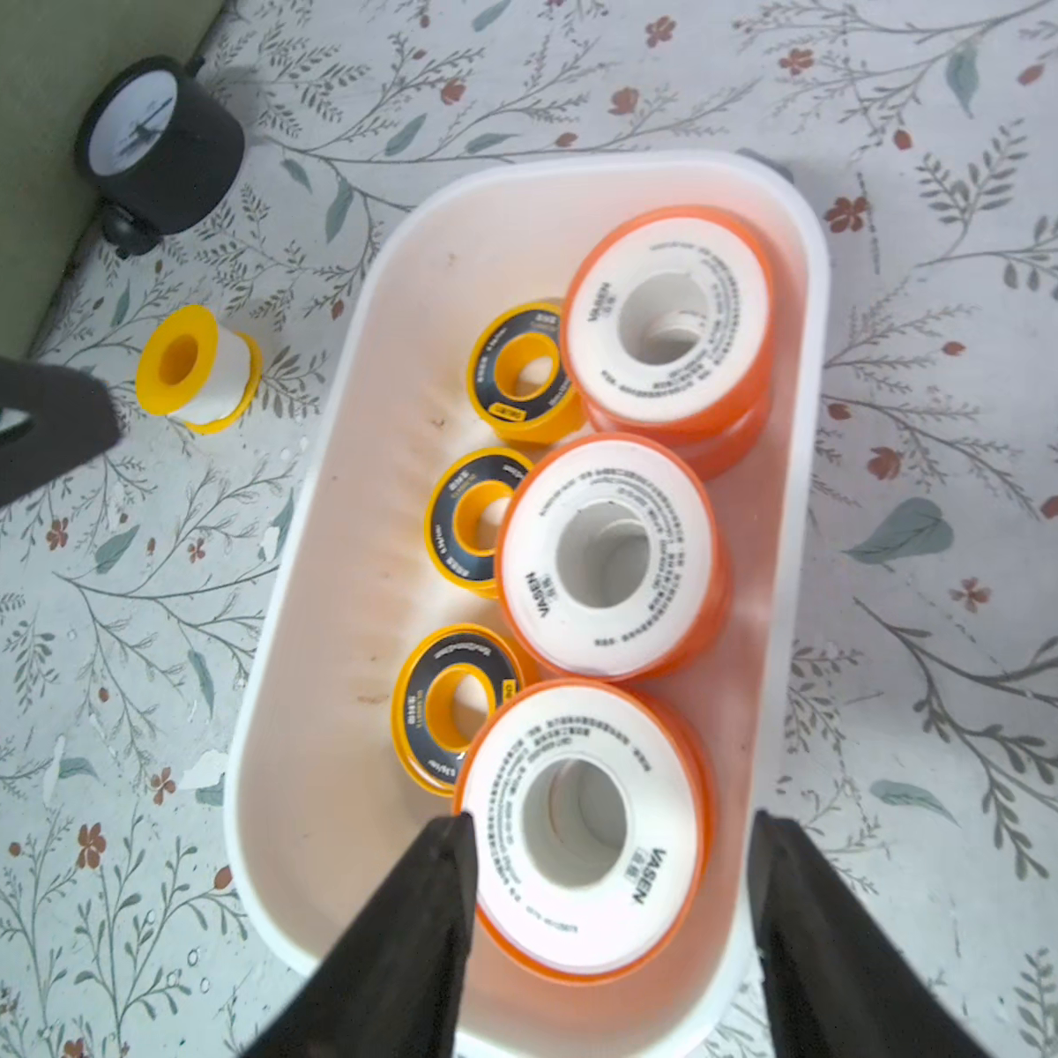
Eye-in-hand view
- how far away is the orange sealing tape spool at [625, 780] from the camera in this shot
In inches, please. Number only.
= 6.4
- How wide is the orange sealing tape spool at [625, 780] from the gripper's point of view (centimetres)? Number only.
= 7.3
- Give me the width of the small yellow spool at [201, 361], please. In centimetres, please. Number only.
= 6.1
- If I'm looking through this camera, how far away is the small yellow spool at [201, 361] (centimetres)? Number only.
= 30.2
